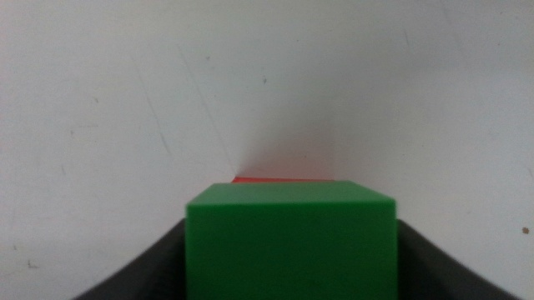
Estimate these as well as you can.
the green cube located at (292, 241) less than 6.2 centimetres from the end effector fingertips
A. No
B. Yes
B

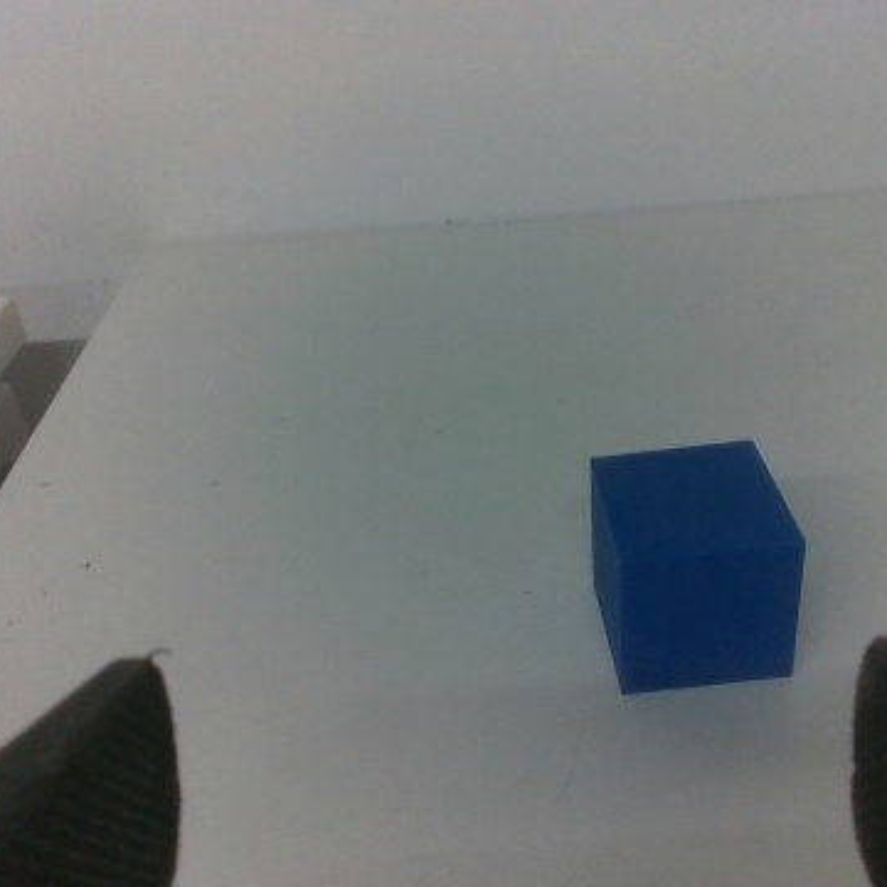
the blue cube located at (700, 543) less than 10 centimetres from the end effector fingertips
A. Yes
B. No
B

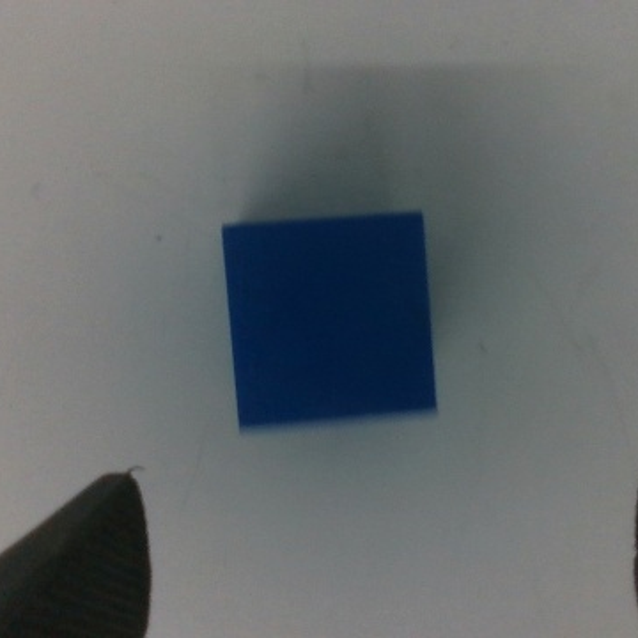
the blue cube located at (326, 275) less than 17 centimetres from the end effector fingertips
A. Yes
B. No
A

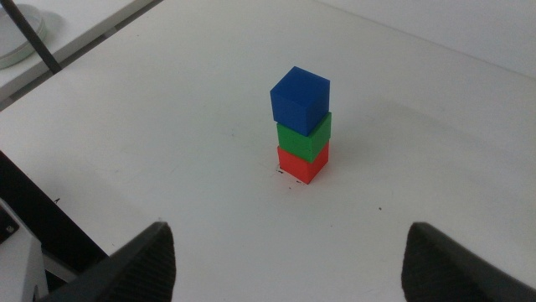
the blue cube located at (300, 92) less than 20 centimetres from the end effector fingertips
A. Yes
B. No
B

